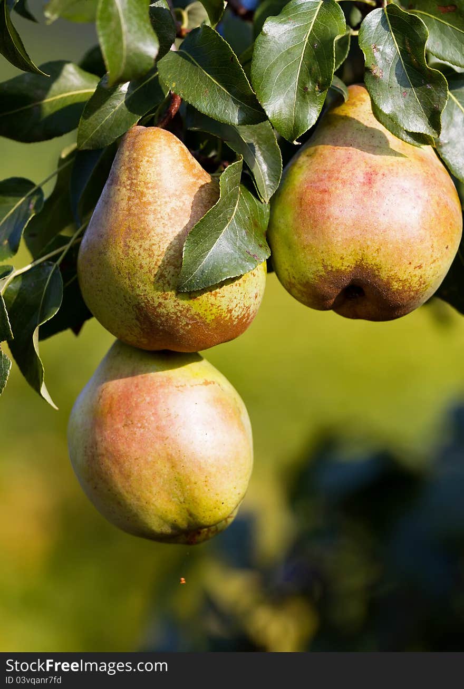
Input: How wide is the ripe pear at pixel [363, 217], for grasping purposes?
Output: 7.5 cm.
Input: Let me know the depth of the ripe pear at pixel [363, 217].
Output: 45.2 cm.
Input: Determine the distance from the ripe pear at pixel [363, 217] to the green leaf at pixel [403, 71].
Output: 5.7 cm.
